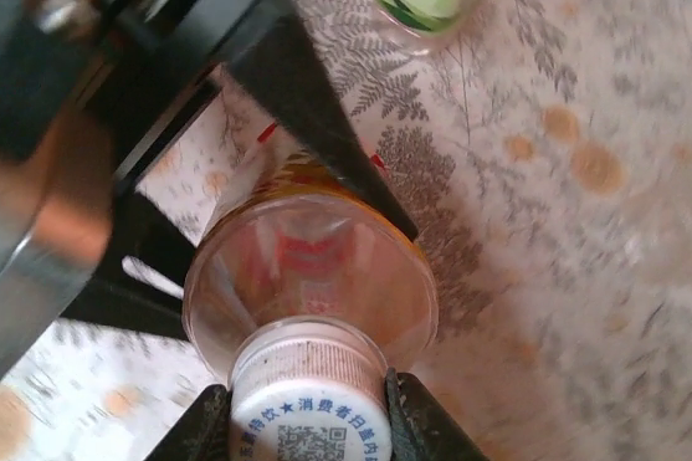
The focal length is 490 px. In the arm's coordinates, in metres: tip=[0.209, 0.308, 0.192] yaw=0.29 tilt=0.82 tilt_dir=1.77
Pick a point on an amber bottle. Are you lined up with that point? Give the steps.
Amber bottle: at (307, 273)
Spot straight below the gripper: (271, 412)
Offset right in the picture ≈ 0.001 m
Offset up in the picture ≈ 0.029 m
Picture right, in the arm's axes = (cos(yaw), sin(yaw)) = (cos(0.29), sin(0.29)) = (0.958, 0.286)
Picture up, in the arm's axes = (-sin(yaw), cos(yaw)) = (-0.286, 0.958)
Move = offset right × picture right + offset up × picture up = 0.001 × (0.958, 0.286) + 0.029 × (-0.286, 0.958) = (-0.007, 0.028) m
Target = tip + move = (0.209, 0.308) + (-0.007, 0.028) = (0.202, 0.336) m
Length of the move = √((-0.007)² + 0.028²) = 0.029 m
Lined up (within 0.02 m)? 0.029 ≥ 0.02, so no
